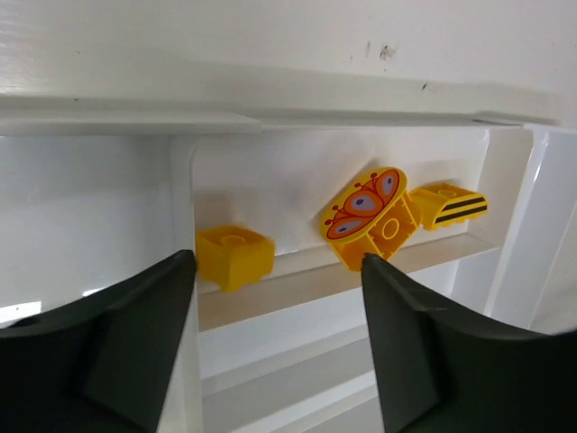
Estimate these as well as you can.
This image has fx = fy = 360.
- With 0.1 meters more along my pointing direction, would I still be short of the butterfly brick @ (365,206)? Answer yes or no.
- No
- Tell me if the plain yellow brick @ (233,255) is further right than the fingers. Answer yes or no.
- No
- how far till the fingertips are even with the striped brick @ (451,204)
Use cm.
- 8.3 centimeters
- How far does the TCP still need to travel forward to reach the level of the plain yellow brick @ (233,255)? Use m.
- 0.013 meters
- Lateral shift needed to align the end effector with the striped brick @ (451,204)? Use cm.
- Right by 11.8 centimeters
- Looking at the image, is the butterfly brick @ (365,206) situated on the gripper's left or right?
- Right
